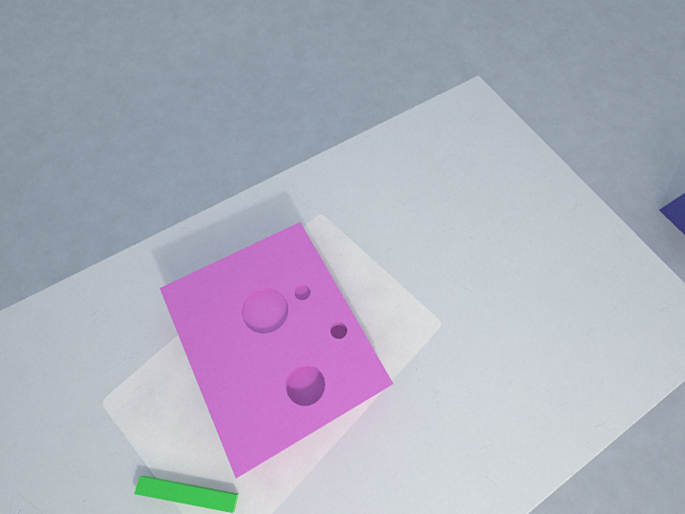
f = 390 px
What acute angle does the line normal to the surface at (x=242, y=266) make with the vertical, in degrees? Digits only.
0
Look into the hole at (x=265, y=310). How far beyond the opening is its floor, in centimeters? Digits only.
0.6
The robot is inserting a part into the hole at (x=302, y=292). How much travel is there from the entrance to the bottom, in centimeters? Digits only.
0.6
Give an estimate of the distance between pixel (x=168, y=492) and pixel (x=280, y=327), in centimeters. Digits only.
19.7
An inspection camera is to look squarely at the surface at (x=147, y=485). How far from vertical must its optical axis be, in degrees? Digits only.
0
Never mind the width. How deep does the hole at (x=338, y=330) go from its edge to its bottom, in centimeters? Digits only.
1.4
